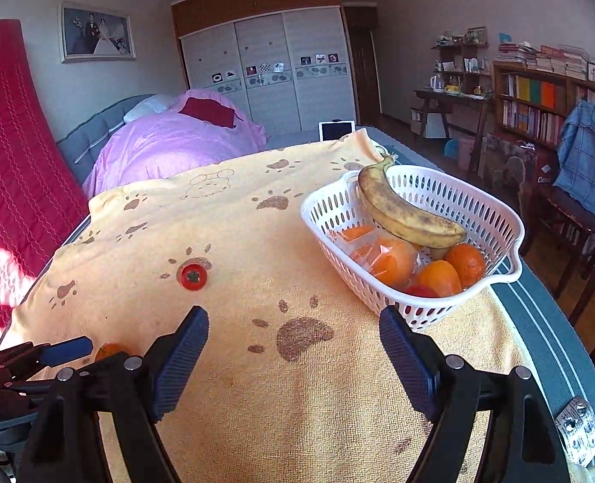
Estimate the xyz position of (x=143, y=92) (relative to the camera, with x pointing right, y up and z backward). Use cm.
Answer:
(-158.3, 155.0, -205.1)

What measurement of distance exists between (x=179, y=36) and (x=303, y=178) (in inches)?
160.49

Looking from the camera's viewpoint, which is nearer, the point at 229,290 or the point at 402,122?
the point at 229,290

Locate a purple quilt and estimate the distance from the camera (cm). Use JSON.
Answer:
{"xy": [175, 141], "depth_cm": 106.2}

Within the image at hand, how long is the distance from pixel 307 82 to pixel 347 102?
0.653m

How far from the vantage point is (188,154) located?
3.314ft

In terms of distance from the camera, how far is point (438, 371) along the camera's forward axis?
0.220 feet

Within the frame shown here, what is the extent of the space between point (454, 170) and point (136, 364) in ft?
9.115

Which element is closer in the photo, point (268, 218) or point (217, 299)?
point (217, 299)

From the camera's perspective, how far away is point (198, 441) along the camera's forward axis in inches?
5.12

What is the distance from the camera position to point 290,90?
10.783 feet

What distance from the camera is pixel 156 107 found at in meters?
1.672

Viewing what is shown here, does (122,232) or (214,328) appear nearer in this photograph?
(214,328)

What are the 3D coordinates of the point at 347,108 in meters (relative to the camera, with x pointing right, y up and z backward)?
(0.741, 1.934, -3.434)

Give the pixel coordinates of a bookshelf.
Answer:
(537,107)

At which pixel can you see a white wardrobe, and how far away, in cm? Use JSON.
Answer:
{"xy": [268, 69], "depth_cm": 310.9}

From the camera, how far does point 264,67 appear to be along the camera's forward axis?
10.121 ft

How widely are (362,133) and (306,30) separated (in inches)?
139.42

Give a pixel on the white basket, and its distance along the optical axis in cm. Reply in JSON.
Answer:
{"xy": [503, 234], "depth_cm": 18.1}

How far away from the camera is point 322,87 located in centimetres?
326.4

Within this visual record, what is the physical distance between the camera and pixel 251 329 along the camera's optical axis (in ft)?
0.691

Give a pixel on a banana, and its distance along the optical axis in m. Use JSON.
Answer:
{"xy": [405, 212], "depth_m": 0.207}
